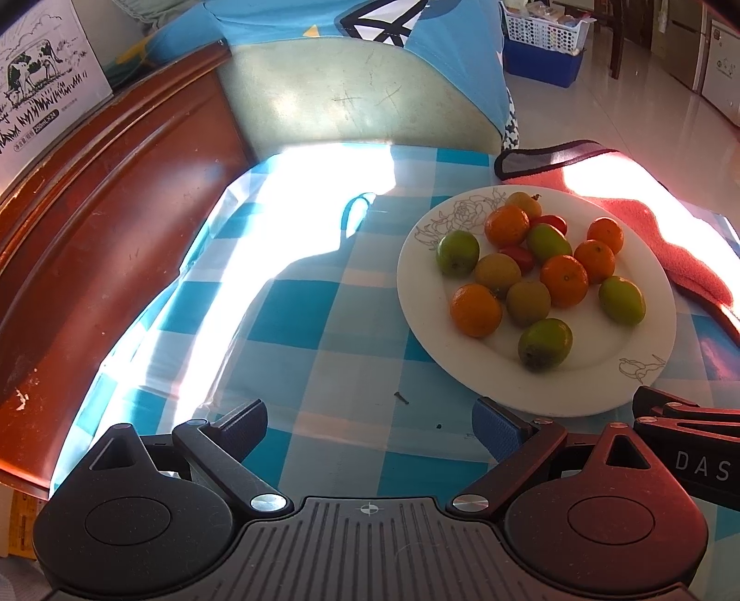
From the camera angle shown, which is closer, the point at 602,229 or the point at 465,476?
the point at 465,476

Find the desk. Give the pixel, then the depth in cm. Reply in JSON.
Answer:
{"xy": [296, 315], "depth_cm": 24.2}

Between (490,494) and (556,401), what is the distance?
12.2cm

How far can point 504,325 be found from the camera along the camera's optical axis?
0.200 m

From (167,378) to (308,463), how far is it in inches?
5.43

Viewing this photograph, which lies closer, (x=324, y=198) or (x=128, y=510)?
(x=128, y=510)

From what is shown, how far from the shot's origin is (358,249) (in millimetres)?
269

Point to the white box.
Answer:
(41, 88)

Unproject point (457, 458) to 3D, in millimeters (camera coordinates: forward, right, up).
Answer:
(168, 46, -73)

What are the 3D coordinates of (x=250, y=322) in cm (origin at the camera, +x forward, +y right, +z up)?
(24.5, -8.9, -0.2)

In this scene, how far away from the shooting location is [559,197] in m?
0.249

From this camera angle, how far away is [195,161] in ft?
1.006

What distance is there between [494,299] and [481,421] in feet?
0.279

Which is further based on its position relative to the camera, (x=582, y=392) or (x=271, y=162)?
(x=271, y=162)

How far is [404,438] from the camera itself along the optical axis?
0.591 feet

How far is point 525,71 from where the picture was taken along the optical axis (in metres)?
1.221

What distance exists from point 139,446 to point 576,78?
208.8 cm

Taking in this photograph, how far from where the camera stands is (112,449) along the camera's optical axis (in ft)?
0.231

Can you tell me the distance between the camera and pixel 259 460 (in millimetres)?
185
